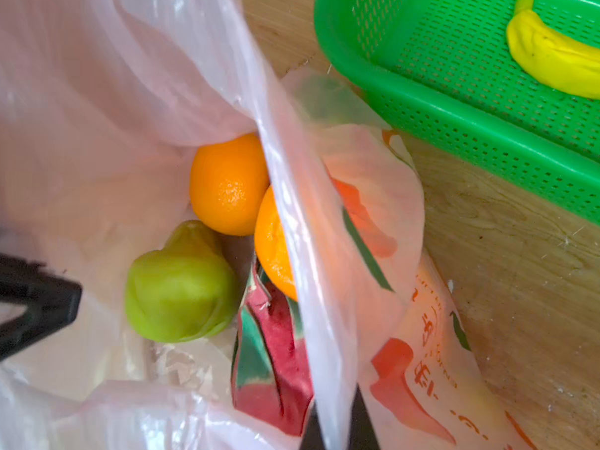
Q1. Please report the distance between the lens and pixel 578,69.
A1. roughly 24.6 cm

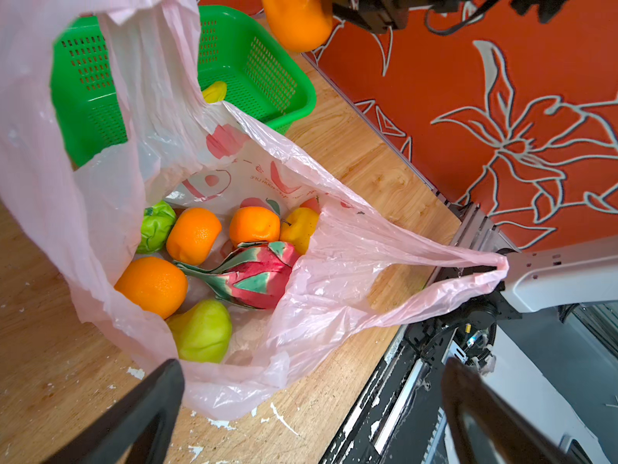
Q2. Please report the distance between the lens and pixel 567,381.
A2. roughly 53.6 cm

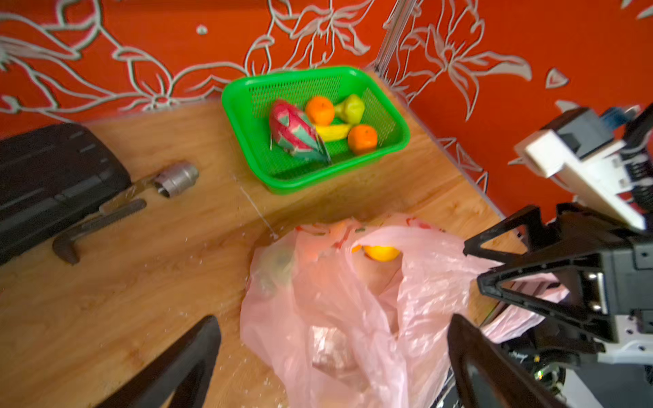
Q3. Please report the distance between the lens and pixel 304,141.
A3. roughly 49.5 cm

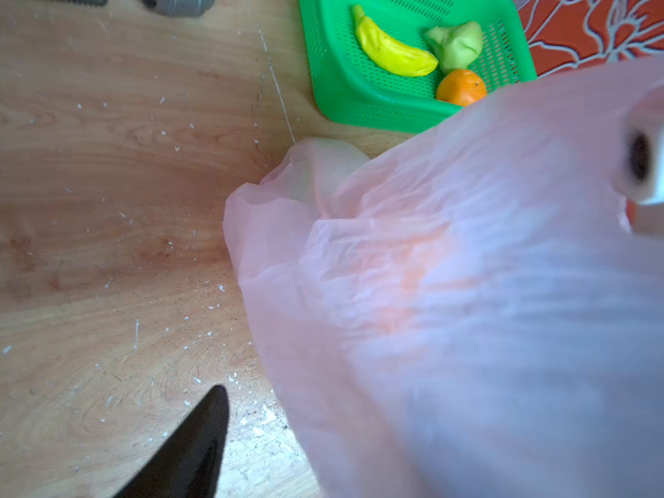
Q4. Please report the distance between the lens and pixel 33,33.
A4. roughly 20.9 cm

